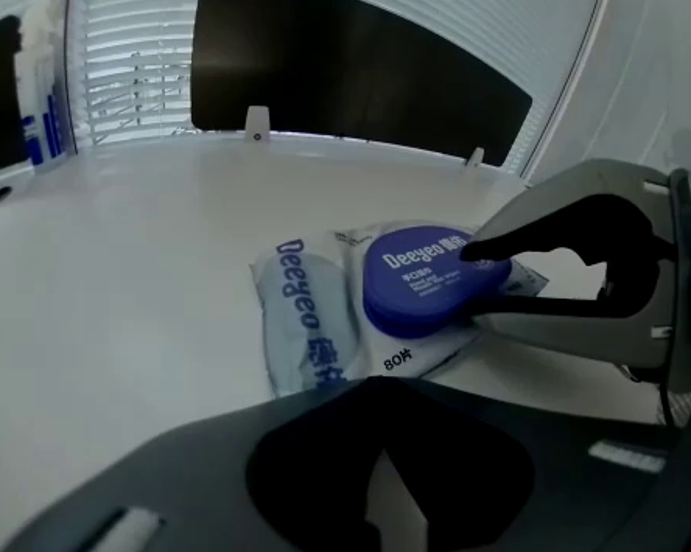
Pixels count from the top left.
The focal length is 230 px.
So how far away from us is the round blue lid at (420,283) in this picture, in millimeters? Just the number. 113
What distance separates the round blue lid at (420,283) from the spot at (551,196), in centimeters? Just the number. 7.4
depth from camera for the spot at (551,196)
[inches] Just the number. 2.9
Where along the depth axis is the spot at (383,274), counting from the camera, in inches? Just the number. 4.6
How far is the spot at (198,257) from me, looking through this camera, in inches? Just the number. 6.2
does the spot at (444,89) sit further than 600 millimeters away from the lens Nope
